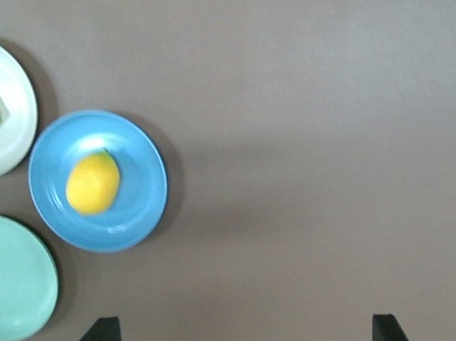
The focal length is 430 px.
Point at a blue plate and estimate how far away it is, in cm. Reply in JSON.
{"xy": [81, 134], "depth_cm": 60.7}
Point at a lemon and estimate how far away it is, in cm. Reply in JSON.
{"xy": [93, 180], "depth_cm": 54.9}
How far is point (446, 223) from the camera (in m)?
0.591
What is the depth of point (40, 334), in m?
0.668
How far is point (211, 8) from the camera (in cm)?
57.6
